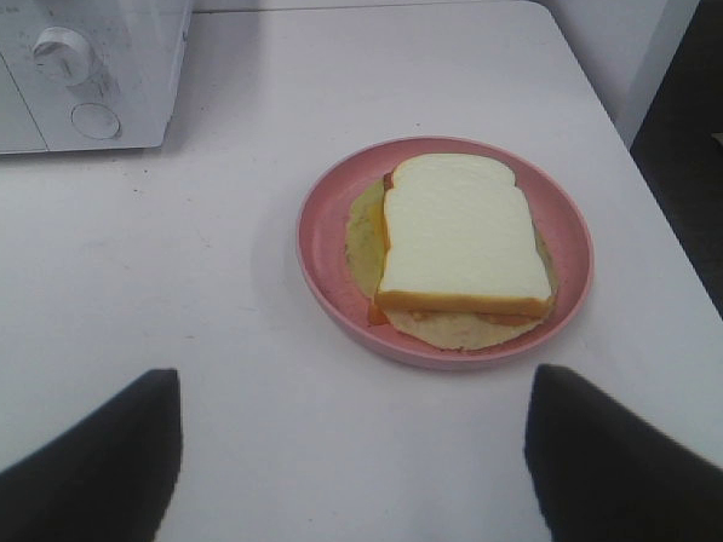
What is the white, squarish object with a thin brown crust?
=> It is a slice of bread.
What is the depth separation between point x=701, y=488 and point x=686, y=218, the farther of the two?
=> 1412 mm
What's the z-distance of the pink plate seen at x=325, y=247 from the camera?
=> 447 mm
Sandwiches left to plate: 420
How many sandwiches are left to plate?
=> 420 sandwiches
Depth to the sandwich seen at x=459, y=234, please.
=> 402 mm
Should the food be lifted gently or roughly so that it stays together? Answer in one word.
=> Gently
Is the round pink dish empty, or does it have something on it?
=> It has food on it.
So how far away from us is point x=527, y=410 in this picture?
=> 379 mm
